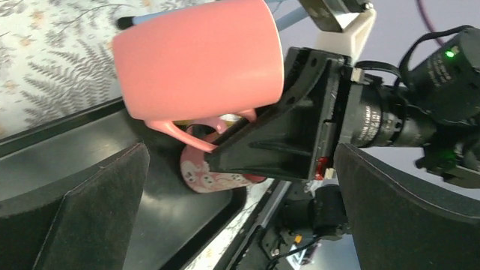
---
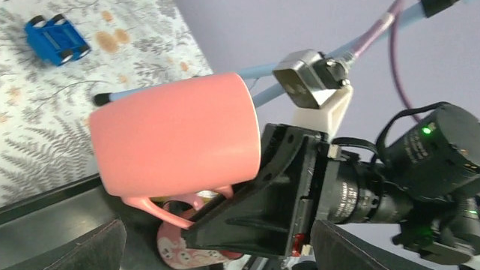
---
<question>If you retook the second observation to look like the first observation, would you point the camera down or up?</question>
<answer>down</answer>
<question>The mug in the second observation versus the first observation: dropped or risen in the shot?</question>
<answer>dropped</answer>
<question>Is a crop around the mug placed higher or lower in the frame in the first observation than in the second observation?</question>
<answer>higher</answer>
